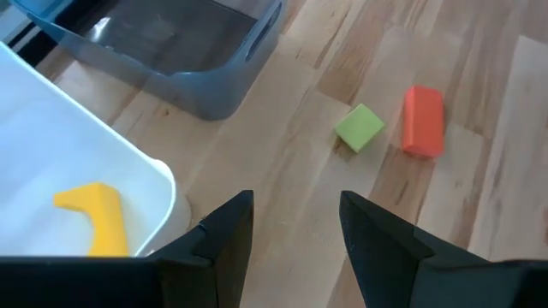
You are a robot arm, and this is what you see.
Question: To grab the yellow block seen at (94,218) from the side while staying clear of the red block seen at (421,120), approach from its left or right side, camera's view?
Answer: Left

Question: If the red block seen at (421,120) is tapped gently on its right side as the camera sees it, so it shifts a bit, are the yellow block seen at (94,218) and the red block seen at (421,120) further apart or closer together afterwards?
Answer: Closer together

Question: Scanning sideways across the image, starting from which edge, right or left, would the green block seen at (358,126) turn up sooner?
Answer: Right

